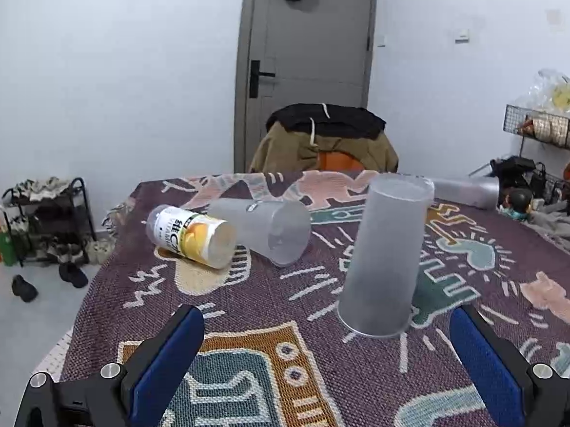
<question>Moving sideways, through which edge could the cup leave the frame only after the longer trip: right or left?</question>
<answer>left</answer>
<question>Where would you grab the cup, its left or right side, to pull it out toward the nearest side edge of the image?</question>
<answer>right</answer>
